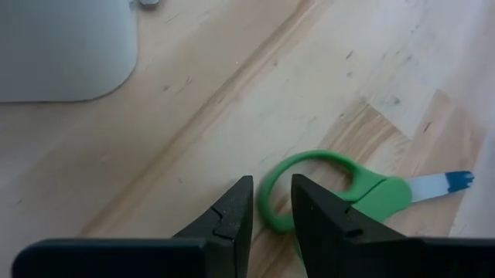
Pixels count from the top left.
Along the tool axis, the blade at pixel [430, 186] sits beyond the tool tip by 1.9 centimeters.
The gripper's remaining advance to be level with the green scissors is 1.0 centimeters.
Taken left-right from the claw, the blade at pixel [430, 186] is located 8.5 centimeters to the right.
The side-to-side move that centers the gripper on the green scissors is 5.3 centimeters to the right.
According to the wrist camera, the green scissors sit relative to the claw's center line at 1.1 centimeters down.
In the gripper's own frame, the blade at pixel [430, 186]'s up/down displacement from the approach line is 1.2 centimeters down.
